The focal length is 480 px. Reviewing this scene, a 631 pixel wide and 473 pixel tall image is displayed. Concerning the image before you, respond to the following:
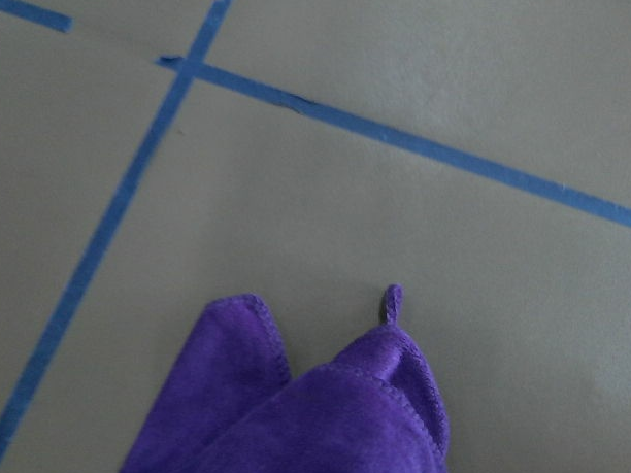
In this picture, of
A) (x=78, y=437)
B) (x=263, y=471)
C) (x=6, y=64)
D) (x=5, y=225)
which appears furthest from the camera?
(x=6, y=64)

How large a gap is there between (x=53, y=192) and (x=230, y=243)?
0.309 feet

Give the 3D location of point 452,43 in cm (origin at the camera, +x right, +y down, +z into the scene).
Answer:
(7.8, -11.0, 27.2)

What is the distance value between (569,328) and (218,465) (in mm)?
177

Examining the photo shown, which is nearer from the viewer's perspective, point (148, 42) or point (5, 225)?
point (5, 225)

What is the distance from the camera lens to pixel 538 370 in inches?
9.08

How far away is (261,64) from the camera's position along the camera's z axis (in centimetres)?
26.4

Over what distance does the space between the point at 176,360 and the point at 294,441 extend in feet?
0.228

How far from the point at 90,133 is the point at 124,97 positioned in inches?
1.04

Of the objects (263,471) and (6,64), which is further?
(6,64)

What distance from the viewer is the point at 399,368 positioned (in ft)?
0.688

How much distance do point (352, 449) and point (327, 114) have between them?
0.167 metres

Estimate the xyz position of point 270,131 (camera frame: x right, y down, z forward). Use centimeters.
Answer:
(-2.4, -5.6, 25.4)

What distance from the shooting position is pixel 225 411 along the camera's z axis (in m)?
0.211

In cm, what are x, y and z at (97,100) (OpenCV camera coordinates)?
(-11.6, -7.3, 25.4)

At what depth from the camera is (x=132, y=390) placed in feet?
0.727

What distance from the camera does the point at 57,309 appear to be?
8.98 inches

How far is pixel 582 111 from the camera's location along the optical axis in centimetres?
26.5

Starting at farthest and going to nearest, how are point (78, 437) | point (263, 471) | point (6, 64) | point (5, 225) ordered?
point (6, 64), point (5, 225), point (78, 437), point (263, 471)

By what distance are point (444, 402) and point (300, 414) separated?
78mm

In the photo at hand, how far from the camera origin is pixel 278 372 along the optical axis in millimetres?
216

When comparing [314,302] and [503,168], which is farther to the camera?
[503,168]

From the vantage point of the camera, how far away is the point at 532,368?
9.08 inches
